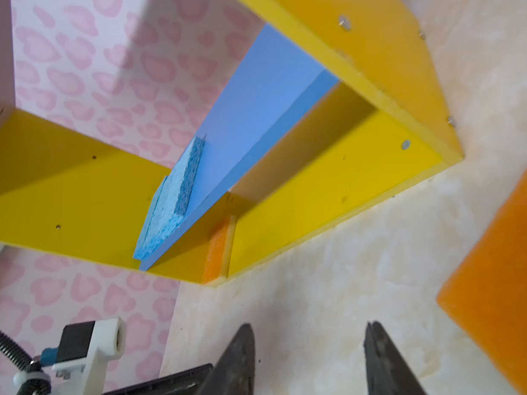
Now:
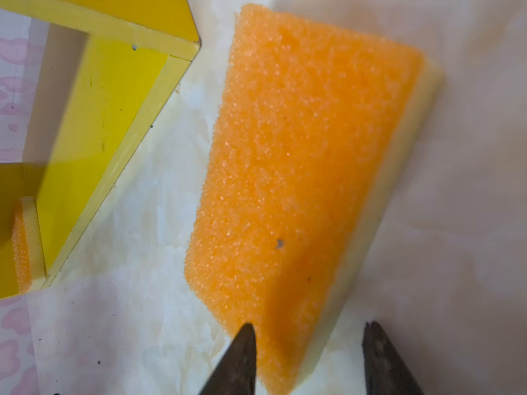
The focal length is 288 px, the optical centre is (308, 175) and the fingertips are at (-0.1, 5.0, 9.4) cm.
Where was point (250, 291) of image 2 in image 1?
[515, 319]
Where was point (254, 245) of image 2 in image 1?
out of view
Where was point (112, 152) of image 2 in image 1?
[354, 205]
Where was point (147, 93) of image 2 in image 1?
[410, 176]
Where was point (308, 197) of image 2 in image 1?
out of view
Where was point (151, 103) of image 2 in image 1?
[408, 182]
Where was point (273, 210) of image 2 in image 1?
out of view
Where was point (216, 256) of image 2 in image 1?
[481, 292]
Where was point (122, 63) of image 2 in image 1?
[388, 153]
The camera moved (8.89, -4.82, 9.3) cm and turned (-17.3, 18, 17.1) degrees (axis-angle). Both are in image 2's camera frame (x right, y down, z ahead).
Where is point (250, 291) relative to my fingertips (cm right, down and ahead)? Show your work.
Match in image 1: (515, 319)
Lens distortion: small
Without the rotation = (515, 319) rotated by (17.3, -18, -17.1) degrees = (406, 169)
Disparity in x = 406 - 250 = 156 px
Pixels from centre = 406 - 308 = 98 px
Depth = (focal length × move right - pixels from centre × move ahead) / disparity = (288 × 8.89 - 98 × 9.3) / 156 = (2560.32 - 911.4) / 156 = 1648.92 / 156 = 10.6 cm
Right of the camera ≈ -2.1 cm
Down from the camera ≈ 4.0 cm
Offset = (right, down, depth) - fingertips = (-2.1, 4.0, 10.6) - (-0.1, 5.0, 9.4) = (-2.0, -1.0, 1.2) cm
If I closed now, would that point be between the fingertips? no
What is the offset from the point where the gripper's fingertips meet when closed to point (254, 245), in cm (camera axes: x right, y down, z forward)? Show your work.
Match in image 1: out of view, so can't triangulate
Depth ≈ 10.2 cm
Right of the camera ≈ -1.9 cm
Down from the camera ≈ 2.3 cm
Offset = (right, down, depth) - fingertips = (-1.9, 2.3, 10.2) - (-0.1, 5.0, 9.4) = (-1.8, -2.7, 0.8) cm
If I closed now, would that point be between the fingertips? no
